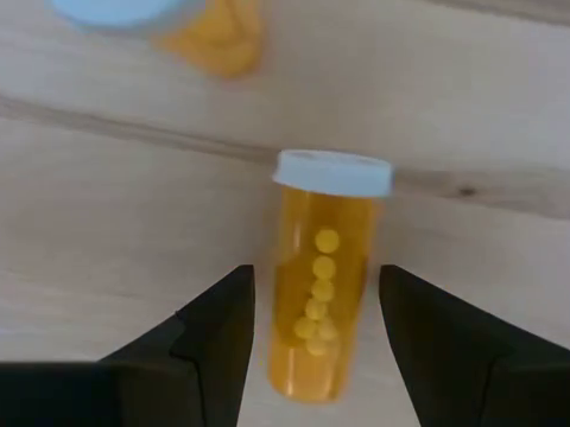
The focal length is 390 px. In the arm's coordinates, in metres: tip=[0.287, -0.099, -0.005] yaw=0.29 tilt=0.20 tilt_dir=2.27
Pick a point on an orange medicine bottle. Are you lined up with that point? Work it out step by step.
Orange medicine bottle: at (335, 183)
Where the gripper would land: (319, 284)
Gap right in the picture ≈ 0.004 m
Gap up in the picture ≈ 0.029 m
Picture right, in the arm's axes = (cos(yaw), sin(yaw)) = (cos(0.29), sin(0.29)) = (0.958, 0.286)
Picture up, in the arm's axes = (-sin(yaw), cos(yaw)) = (-0.286, 0.958)
Move = gap right × picture right + gap up × picture up = 0.004 × (0.958, 0.286) + 0.029 × (-0.286, 0.958) = (-0.004, 0.029) m
Goal = tip + move = (0.287, -0.099) + (-0.004, 0.029) = (0.283, -0.070) m
Distance to move = √((-0.004)² + 0.029²) = 0.029 m
Lined up (within 0.02 m)? 0.029 ≥ 0.02, so no
